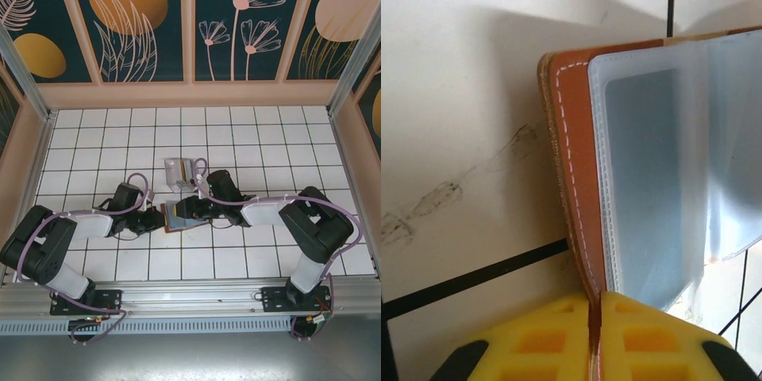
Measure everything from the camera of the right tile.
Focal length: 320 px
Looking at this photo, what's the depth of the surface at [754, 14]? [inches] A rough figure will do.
about 6 in
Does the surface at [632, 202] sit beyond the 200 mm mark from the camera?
no
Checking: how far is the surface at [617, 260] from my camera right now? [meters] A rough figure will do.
about 0.09 m
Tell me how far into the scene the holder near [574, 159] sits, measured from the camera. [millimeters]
about 72 mm
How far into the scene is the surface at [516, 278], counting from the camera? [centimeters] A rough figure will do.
about 8 cm
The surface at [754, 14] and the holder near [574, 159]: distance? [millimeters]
about 146 mm
